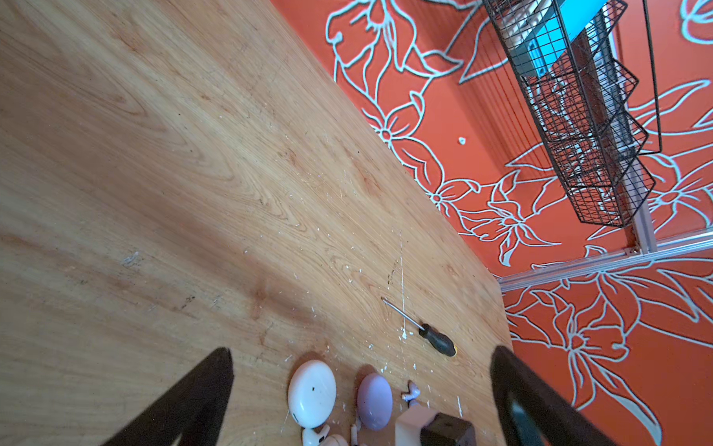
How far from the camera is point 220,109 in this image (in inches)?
11.57

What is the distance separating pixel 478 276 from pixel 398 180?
0.399 meters

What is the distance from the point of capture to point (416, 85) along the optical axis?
0.526m

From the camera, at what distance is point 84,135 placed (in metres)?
0.197

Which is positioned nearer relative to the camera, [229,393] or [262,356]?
[229,393]

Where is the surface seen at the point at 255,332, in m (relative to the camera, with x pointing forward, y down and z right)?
(0.246, 0.092, -0.091)

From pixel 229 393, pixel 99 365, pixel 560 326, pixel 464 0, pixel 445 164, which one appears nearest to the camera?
pixel 229 393

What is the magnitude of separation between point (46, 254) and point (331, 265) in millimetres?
242

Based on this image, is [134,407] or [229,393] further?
[134,407]

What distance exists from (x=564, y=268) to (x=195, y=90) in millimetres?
1051

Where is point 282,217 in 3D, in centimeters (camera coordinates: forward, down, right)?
(31.1, -0.7, -8.6)

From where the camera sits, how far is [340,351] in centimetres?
31.2

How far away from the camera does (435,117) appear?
1.867 ft

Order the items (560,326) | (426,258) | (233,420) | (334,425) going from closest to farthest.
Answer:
1. (233,420)
2. (334,425)
3. (426,258)
4. (560,326)

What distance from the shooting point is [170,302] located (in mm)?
206

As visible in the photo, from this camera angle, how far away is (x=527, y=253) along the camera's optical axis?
2.766 ft

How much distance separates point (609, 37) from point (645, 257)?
0.641 m

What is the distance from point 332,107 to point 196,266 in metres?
0.354

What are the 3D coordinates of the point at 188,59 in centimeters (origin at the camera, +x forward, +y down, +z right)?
(28.3, -16.7, -18.4)

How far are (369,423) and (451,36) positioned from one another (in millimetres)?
561

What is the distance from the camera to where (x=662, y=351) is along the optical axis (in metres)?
0.639

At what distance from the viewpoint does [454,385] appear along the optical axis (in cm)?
47.2

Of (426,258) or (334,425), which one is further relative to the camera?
(426,258)
